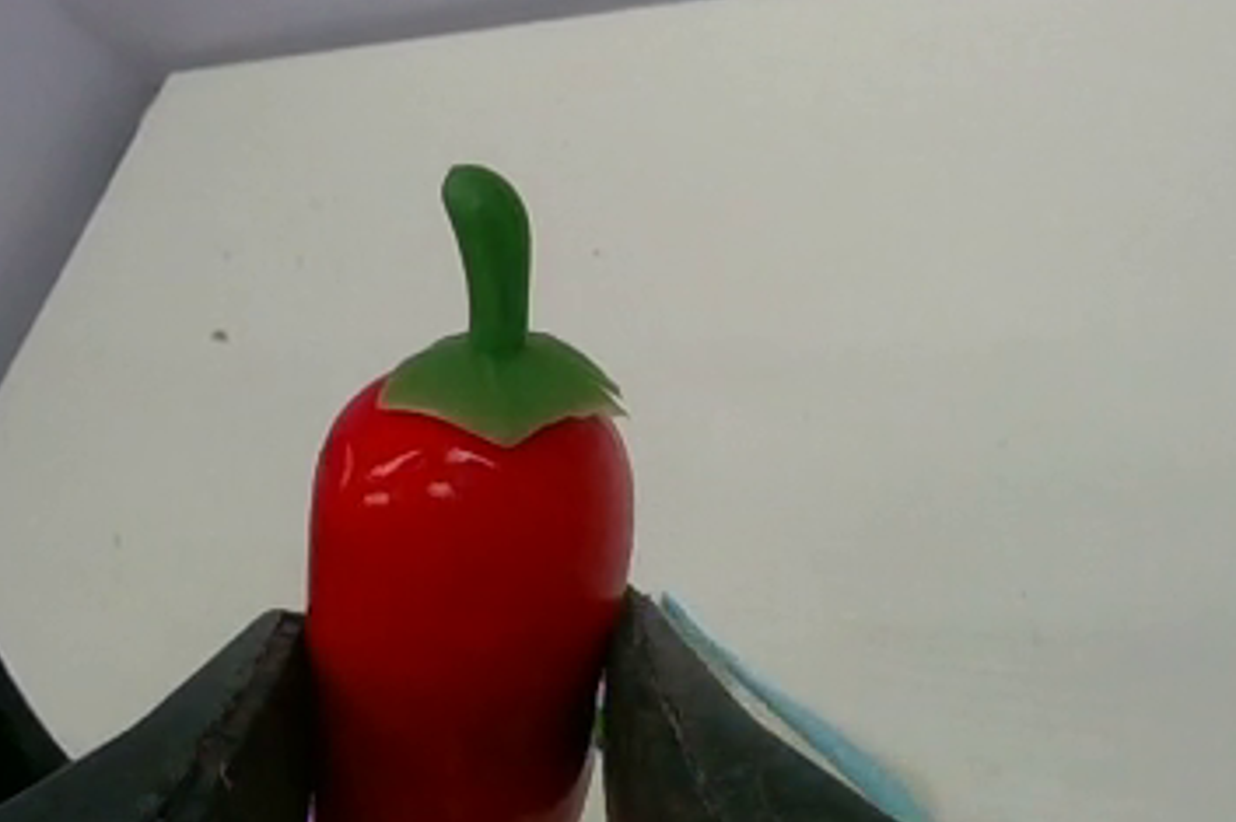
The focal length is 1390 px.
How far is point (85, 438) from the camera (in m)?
0.68
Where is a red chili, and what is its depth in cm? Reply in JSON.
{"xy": [467, 557], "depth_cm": 12.0}
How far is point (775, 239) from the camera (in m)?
0.52
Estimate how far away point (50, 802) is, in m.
0.09
